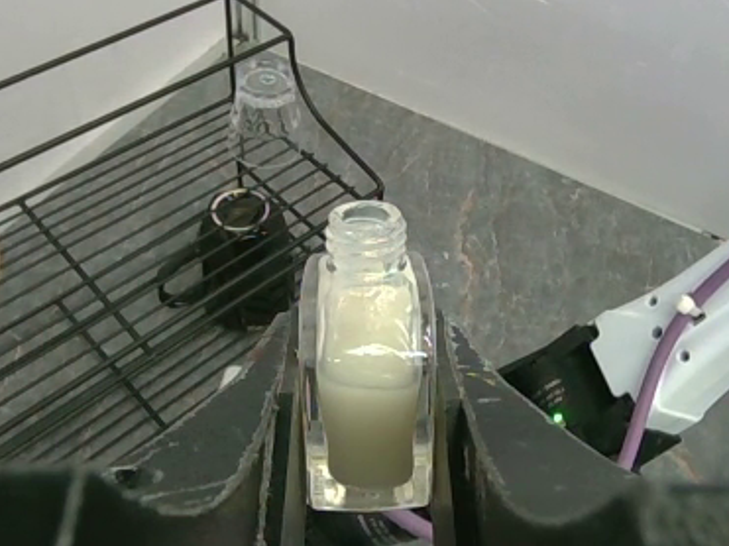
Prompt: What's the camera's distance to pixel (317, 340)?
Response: The depth is 4.6 in.

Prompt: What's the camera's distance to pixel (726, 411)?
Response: The depth is 27.1 in.

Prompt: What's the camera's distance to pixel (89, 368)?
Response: The depth is 26.4 in.

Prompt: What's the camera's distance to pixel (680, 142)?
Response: The depth is 32.8 in.

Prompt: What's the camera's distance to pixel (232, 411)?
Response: The depth is 3.9 in.

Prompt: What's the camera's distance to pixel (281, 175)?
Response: The depth is 33.0 in.

